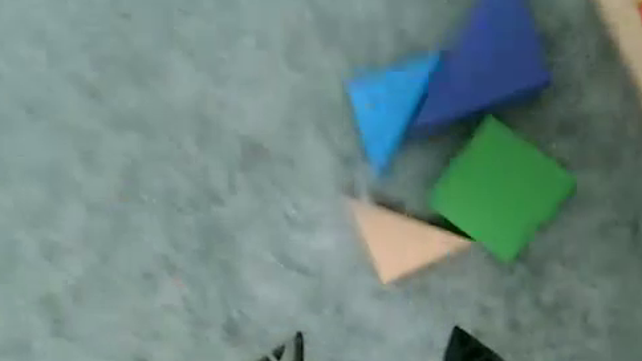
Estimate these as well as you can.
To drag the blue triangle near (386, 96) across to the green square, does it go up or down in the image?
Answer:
Down
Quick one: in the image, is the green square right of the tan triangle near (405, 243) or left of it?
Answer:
Right
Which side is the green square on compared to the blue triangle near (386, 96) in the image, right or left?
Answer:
Right
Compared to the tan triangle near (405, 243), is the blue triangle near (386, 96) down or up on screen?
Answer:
Up
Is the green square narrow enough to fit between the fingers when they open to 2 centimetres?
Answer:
No
